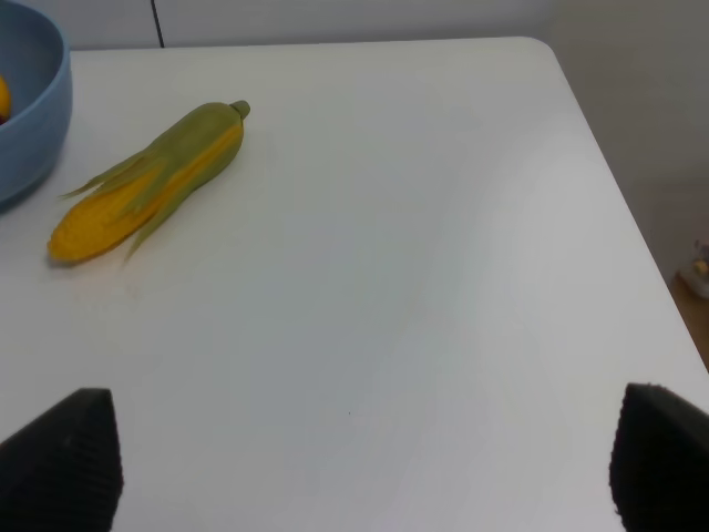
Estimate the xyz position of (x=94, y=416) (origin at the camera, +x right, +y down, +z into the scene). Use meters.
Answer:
(-0.041, 0.023, 0.107)

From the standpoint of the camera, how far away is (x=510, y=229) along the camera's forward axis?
511 mm

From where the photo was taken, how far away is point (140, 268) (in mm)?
484

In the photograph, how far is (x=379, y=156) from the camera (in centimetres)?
56.4

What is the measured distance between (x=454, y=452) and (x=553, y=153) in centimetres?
29.0

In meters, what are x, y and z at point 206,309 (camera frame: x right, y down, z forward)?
(-0.100, 0.027, 0.462)

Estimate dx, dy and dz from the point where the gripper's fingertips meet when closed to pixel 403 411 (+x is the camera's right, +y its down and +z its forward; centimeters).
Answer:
(2.8, 5.7, 29.4)

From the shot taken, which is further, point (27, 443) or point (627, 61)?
point (627, 61)

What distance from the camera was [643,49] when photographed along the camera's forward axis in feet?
2.307

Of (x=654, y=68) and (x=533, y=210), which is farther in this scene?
(x=654, y=68)

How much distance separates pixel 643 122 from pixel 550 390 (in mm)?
494

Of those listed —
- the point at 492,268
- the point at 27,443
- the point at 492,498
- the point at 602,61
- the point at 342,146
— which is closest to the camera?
the point at 27,443

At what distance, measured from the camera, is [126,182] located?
0.480 meters

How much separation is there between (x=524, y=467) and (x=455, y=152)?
0.278 m

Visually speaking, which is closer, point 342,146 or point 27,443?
point 27,443

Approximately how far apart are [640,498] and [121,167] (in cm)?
44.8

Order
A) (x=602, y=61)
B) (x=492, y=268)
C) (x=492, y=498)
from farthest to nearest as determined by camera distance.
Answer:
1. (x=602, y=61)
2. (x=492, y=268)
3. (x=492, y=498)

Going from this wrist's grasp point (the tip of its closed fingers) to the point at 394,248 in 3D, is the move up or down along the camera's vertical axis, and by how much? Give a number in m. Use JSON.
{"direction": "up", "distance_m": 0.047}

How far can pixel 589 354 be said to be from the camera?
441mm

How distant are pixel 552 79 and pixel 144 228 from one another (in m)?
0.398

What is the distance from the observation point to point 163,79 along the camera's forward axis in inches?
24.51

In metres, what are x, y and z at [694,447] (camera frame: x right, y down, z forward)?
(0.049, 0.025, 0.097)

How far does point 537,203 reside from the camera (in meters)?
0.530

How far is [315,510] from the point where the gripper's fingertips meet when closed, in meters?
0.277

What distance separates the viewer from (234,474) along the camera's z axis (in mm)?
388

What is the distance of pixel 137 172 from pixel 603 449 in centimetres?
36.0

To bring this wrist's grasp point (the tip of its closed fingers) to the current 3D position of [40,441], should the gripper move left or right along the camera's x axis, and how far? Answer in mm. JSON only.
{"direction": "left", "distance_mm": 49}
